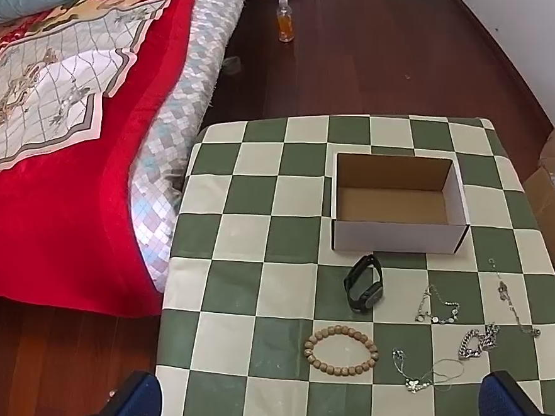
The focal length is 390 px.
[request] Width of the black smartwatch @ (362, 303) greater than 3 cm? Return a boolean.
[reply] True
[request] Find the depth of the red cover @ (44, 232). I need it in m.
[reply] 0.548 m
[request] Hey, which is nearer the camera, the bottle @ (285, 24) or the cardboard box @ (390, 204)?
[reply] The cardboard box
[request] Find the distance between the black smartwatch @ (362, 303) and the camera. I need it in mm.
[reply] 454 mm
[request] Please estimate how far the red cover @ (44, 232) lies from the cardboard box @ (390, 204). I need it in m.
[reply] 0.582 m
